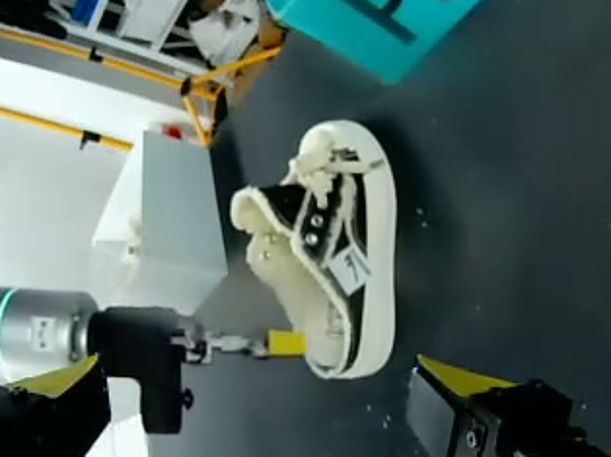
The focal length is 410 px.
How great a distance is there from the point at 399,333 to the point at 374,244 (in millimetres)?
84

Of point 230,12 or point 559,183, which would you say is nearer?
point 559,183

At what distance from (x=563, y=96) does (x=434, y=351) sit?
0.23 m

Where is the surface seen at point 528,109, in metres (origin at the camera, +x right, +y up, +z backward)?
(0.185, 0.095, -0.292)

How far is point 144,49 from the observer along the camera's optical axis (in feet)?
7.21

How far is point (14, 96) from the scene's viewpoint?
1.88 m

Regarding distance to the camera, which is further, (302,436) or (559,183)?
(302,436)

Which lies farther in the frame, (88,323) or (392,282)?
(392,282)

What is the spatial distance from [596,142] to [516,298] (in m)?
0.13

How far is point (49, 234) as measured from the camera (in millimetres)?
1699

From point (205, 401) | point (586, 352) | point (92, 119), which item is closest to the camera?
point (586, 352)

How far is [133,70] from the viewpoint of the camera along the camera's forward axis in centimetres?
195.9

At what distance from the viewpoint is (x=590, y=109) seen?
0.25m

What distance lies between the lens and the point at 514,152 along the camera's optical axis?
11.74 inches

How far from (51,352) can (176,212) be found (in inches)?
14.41

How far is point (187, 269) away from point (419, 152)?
374 millimetres

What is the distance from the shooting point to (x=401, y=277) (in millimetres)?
368

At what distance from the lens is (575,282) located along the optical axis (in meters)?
0.24

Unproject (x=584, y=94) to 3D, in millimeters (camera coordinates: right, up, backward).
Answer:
(218, 100, -251)

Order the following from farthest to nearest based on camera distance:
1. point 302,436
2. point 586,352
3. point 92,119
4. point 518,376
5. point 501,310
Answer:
point 92,119
point 302,436
point 501,310
point 518,376
point 586,352

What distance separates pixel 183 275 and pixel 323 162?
0.32m

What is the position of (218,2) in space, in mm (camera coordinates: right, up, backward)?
(-479, 1329, -2117)

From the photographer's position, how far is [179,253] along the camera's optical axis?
1.920ft
